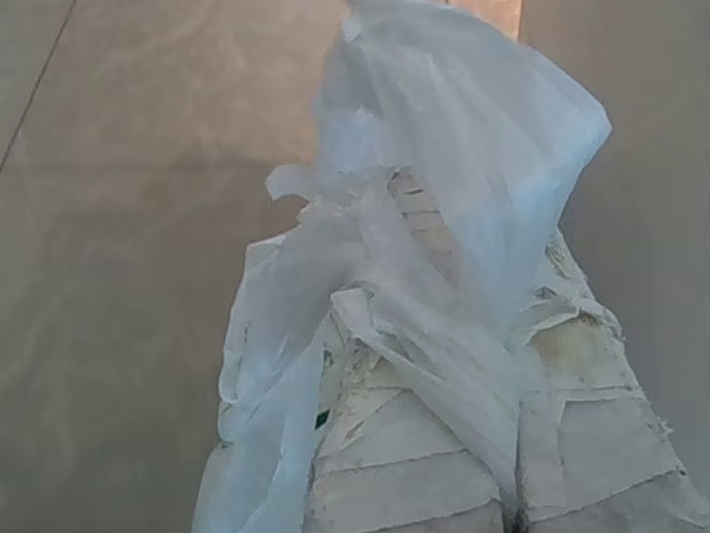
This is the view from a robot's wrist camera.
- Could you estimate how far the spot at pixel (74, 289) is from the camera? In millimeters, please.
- Roughly 911 mm
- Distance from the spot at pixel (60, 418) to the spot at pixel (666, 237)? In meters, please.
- Roughly 0.655 m
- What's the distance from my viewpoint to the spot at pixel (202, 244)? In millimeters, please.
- Roughly 937 mm
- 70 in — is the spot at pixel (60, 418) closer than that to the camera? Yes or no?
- Yes
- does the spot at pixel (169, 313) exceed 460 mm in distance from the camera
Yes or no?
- Yes
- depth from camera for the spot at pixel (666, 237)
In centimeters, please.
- Roughly 37.7 cm
